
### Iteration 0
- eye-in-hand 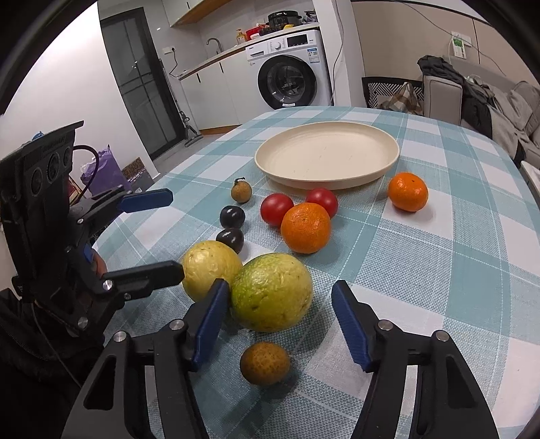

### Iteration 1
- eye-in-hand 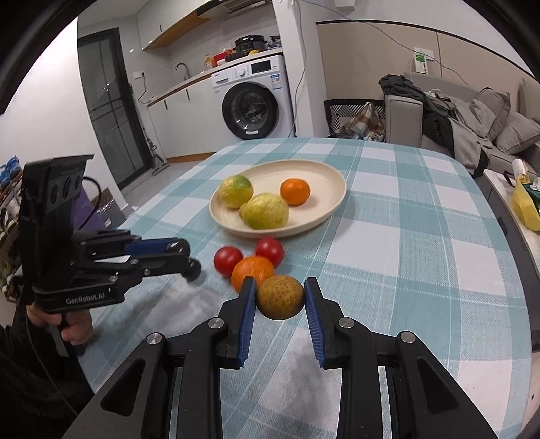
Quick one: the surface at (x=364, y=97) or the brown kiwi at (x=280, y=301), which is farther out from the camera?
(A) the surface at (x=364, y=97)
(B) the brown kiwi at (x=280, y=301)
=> A
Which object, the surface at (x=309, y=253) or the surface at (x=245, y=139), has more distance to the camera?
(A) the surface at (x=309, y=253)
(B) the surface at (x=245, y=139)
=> B
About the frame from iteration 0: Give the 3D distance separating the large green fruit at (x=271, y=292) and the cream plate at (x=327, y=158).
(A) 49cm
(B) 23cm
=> B
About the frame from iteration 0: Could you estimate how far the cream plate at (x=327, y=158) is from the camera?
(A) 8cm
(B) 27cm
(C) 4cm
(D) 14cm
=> B
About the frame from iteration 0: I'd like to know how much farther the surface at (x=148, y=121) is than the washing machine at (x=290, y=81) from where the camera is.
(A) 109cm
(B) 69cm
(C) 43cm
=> C
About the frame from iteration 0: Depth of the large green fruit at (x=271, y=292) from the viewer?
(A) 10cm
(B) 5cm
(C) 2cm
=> A
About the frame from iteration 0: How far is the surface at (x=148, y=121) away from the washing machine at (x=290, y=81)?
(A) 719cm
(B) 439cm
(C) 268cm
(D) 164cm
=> D
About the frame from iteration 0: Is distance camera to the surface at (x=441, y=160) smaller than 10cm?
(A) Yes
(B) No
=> B
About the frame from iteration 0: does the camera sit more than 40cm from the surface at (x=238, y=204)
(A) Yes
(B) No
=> B
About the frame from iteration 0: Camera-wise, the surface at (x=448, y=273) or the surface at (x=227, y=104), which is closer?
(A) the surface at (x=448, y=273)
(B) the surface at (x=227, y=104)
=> A
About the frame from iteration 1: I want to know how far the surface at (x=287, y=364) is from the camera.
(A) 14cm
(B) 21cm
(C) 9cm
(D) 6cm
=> A
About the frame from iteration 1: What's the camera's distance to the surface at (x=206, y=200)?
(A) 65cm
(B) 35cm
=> B
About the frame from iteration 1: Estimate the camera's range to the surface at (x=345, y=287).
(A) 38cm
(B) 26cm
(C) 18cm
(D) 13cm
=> C
